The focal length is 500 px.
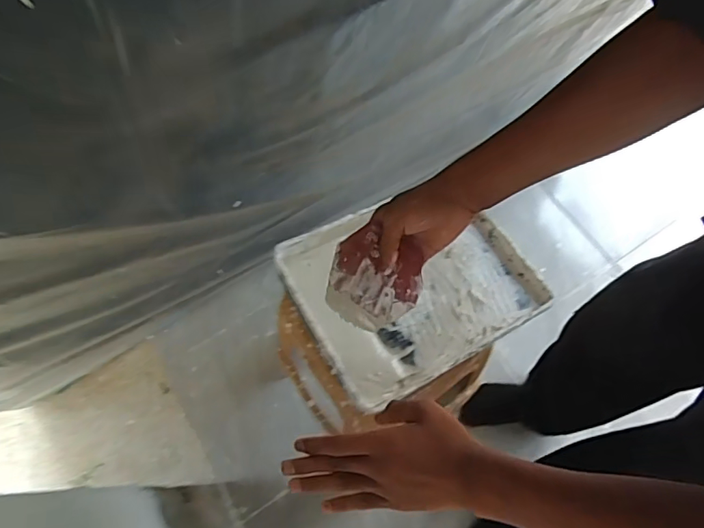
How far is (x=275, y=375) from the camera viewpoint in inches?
46.21

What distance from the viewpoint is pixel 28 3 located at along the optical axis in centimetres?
31.7

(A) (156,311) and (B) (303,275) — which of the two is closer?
(B) (303,275)

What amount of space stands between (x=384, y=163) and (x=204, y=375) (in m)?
0.631

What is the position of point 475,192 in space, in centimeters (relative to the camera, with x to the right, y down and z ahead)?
(11.8, -6.8, 47.5)

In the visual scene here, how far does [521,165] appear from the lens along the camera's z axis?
1.494 feet

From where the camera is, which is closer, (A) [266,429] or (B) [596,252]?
(A) [266,429]

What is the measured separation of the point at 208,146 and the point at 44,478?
3.149 ft

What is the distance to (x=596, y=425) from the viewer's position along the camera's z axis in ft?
3.201

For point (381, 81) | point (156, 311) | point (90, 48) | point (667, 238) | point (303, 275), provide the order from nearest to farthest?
point (90, 48), point (381, 81), point (303, 275), point (156, 311), point (667, 238)

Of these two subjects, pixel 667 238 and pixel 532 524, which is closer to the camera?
pixel 532 524

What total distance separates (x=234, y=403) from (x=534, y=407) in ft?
2.207

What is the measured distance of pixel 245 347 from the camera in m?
1.182

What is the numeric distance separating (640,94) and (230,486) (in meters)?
1.046

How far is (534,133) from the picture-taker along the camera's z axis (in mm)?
442

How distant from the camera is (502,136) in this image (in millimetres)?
455

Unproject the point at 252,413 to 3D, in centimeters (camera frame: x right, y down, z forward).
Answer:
(-22.9, 34.3, 114.4)

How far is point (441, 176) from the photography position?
1.581 feet

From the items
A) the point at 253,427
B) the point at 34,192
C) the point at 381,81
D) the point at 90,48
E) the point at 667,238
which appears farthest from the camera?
the point at 667,238

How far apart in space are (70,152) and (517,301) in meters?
0.623

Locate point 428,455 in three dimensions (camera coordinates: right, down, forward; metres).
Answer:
(0.069, 0.171, 0.444)

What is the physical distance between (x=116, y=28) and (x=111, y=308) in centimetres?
62.2

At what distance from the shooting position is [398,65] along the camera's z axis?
27.17 inches
